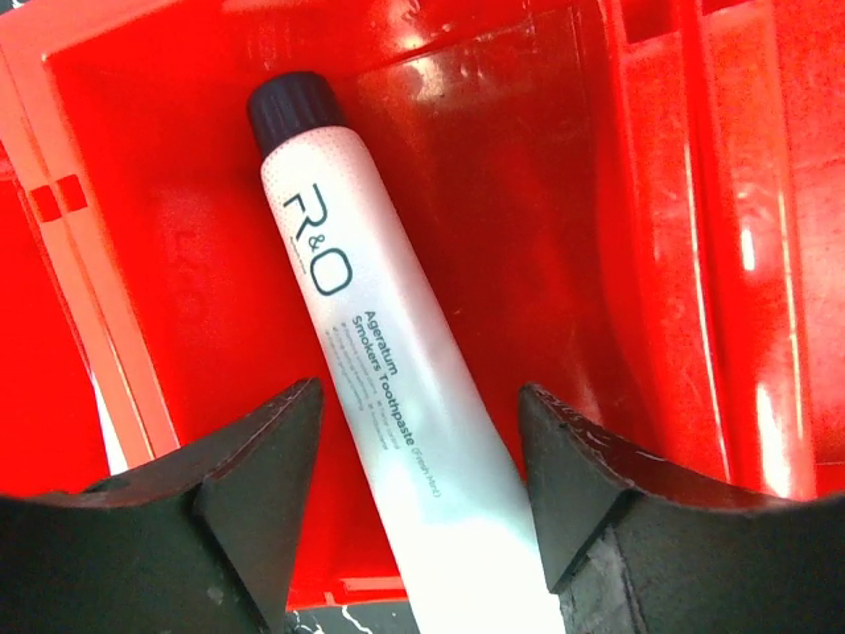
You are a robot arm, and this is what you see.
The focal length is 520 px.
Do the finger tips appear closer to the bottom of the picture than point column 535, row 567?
no
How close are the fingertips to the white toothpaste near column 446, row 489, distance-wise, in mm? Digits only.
35
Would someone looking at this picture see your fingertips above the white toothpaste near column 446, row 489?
yes
